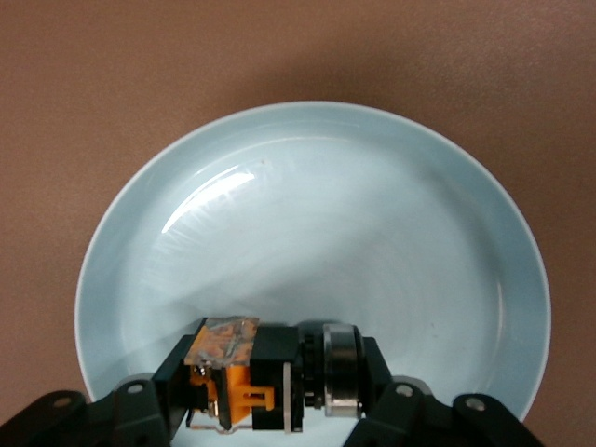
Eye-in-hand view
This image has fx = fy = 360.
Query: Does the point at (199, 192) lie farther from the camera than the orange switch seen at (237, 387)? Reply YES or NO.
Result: YES
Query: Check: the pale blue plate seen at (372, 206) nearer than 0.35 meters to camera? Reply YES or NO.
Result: YES
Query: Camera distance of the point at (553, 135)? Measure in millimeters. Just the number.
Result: 145
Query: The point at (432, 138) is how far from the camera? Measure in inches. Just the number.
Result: 5.1
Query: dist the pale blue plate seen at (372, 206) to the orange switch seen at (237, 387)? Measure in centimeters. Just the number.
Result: 8.3
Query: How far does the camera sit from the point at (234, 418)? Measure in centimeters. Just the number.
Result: 12.5
